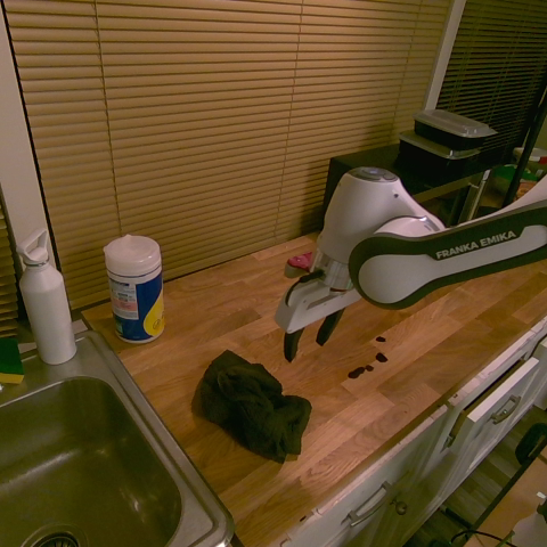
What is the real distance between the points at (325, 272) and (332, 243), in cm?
4.9
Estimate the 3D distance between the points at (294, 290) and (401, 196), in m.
0.200
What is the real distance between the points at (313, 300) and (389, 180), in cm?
21.1
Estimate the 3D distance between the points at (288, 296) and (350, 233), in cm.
13.2
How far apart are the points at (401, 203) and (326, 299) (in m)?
0.197
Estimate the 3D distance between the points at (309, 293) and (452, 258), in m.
0.224
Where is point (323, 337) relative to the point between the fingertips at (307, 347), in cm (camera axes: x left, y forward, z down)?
-3.2, 2.1, -1.4
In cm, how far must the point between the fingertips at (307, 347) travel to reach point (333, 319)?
7.0
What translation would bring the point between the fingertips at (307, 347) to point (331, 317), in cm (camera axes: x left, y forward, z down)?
-4.3, -0.8, -5.5
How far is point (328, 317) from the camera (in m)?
0.833
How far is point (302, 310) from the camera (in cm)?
69.6
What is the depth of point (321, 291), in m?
0.702
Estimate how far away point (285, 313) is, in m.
0.706
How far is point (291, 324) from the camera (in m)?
0.702
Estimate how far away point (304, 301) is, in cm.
68.4
